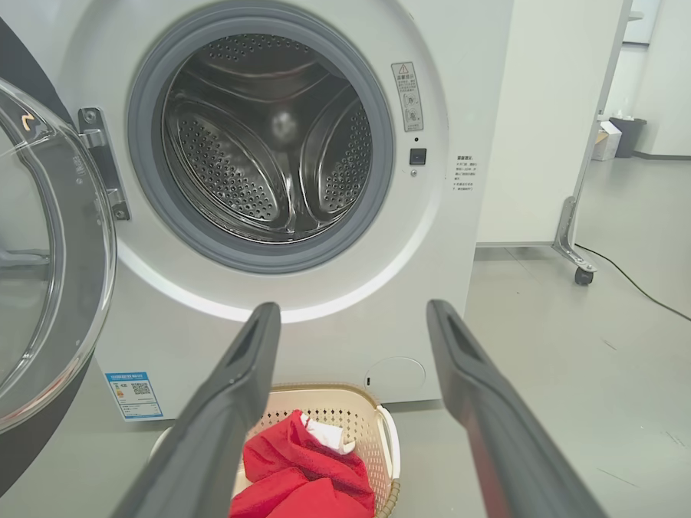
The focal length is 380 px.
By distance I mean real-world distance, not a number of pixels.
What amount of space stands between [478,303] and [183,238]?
879mm

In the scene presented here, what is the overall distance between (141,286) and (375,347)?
380 mm

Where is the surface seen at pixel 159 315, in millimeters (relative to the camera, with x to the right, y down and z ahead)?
(-282, 86, 564)

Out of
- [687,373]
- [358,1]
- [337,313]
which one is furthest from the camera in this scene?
[687,373]

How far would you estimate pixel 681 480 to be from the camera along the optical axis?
2.070 feet

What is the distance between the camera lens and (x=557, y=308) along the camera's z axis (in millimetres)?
1148

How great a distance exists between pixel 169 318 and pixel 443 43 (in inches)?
21.05

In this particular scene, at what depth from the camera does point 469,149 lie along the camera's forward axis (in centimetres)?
50.4

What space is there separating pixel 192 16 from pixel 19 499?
2.222ft

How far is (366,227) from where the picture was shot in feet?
1.846

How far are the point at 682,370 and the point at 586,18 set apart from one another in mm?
995

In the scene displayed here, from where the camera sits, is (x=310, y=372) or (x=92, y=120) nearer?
(x=92, y=120)

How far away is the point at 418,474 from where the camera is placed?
23.48 inches

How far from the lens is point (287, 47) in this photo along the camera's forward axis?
0.472 meters

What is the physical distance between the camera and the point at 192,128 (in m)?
0.513

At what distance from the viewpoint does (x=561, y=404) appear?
77.8cm

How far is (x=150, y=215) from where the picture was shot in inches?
20.72

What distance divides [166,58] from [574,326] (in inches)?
45.69

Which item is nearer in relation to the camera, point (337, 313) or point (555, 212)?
point (337, 313)

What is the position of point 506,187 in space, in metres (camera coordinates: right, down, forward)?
(0.526, -0.233, 1.217)

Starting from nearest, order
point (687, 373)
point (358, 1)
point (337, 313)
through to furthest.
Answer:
point (358, 1) < point (337, 313) < point (687, 373)

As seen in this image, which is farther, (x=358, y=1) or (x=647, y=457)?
(x=647, y=457)

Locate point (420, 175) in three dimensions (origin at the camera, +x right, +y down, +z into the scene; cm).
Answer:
(10.7, -11.8, 53.2)
